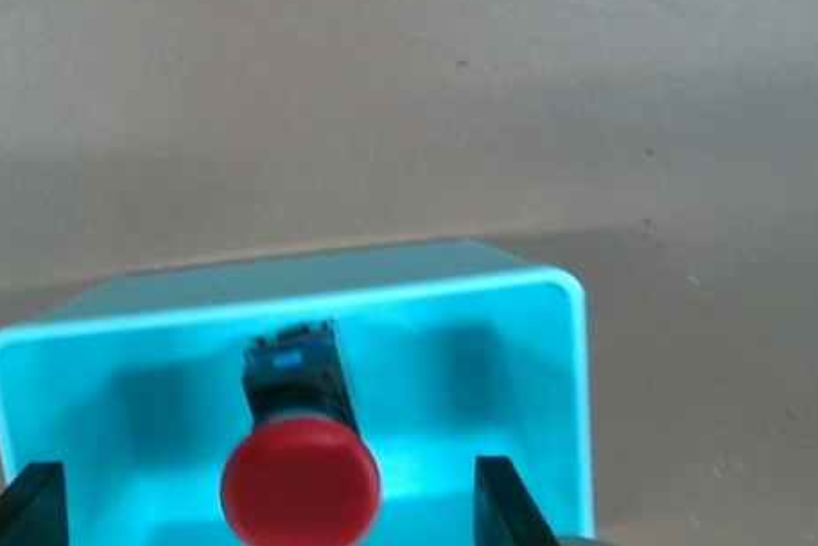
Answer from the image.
(1) How far are you from the red button? Measure from the fingertips. Give it in m.
Solution: 0.008 m
